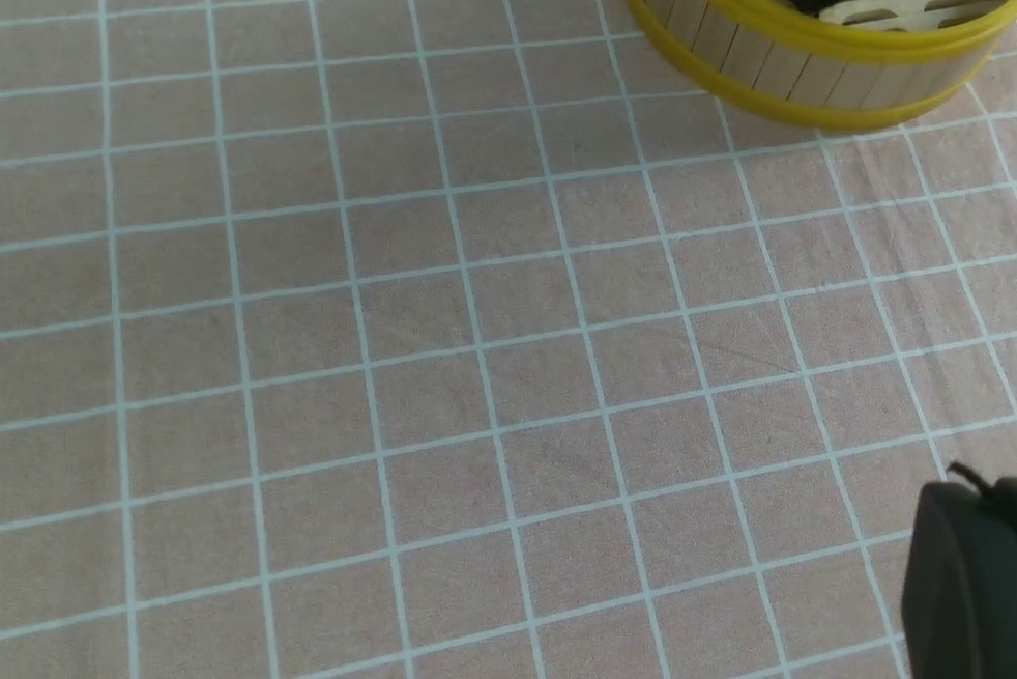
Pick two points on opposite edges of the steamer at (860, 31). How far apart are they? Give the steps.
True span ≈ 17.8 cm
Opposite edges: (644, 31), (1001, 31)
Span in the image = 1001 - 644 = 357 px
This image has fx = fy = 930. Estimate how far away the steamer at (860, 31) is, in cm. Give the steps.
Distance from the camera = focal length · true span / span in the image = 930 · 17.8 / 357 = 46.4 cm
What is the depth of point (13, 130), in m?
0.431
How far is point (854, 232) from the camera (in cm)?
48.2
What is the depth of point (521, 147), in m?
0.471
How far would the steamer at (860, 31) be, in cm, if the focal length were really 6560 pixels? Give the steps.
Distance from the camera = focal length · true span / span in the image = 6560 · 17.8 / 357 = 327.1 cm
